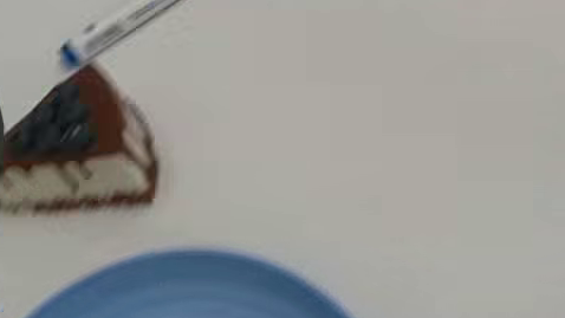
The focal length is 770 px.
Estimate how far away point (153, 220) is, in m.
0.39
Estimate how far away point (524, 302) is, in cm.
31.8
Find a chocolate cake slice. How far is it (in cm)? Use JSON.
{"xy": [80, 160], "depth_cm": 37.1}
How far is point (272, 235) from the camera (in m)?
0.37
